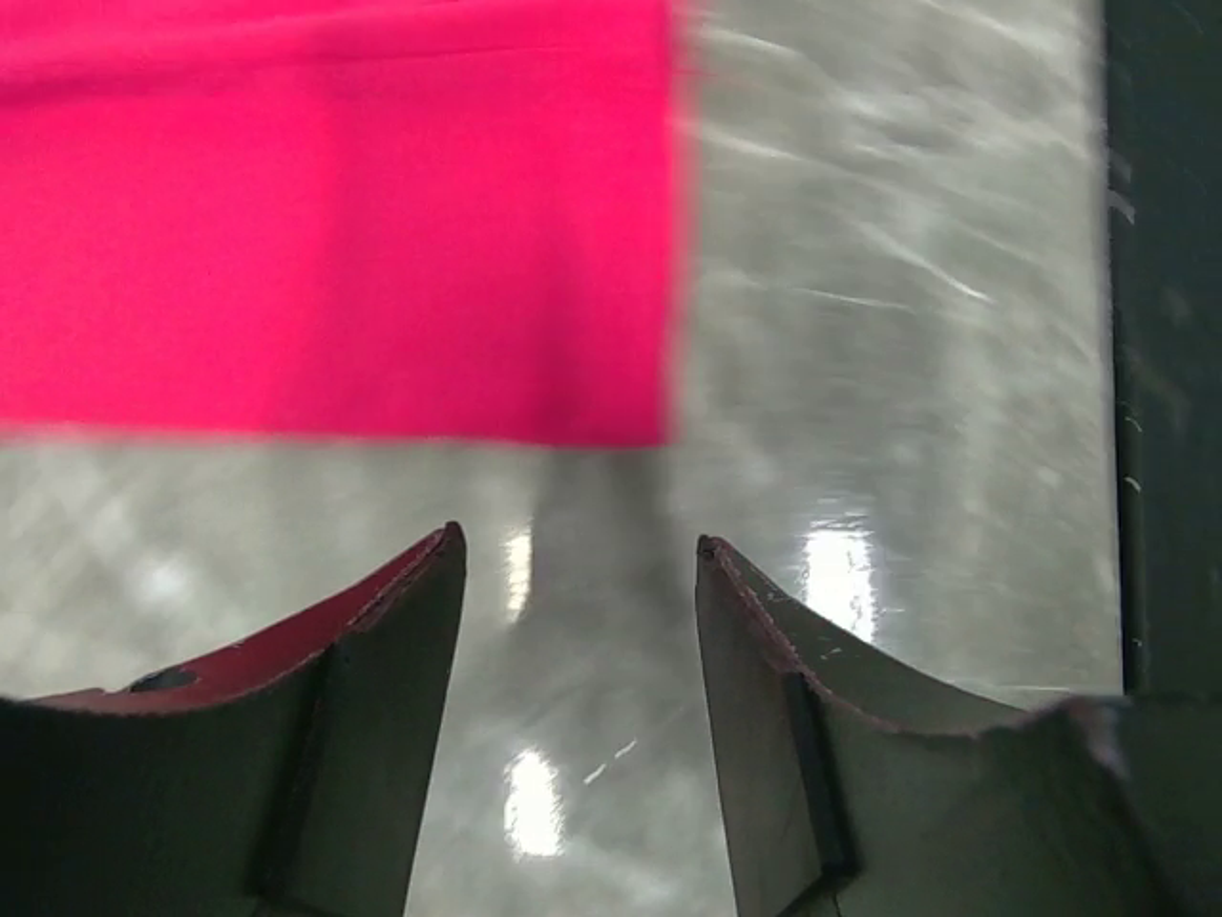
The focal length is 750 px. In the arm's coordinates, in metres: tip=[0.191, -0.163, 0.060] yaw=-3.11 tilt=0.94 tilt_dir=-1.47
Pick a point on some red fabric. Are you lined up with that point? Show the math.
Red fabric: at (308, 218)
Where the gripper would land, going straight down: (606, 540)
Offset right in the image ≈ -0.082 m
Offset up in the image ≈ 0.088 m
Image right, in the arm's axes = (cos(yaw), sin(yaw)) = (cos(-3.11), sin(-3.11)) = (-1.000, -0.032)
Image up, in the arm's axes = (-sin(yaw), cos(yaw)) = (0.032, -1.000)
Move = offset right × image right + offset up × image up = -0.082 × (-1.000, -0.032) + 0.088 × (0.032, -1.000) = (0.085, -0.085) m
Target = tip + move = (0.191, -0.163) + (0.085, -0.085) = (0.276, -0.248) m
Length of the move = √(0.085² + (-0.085)²) = 0.120 m
Lined up (within 0.02 m)? 0.120 ≥ 0.02, so no
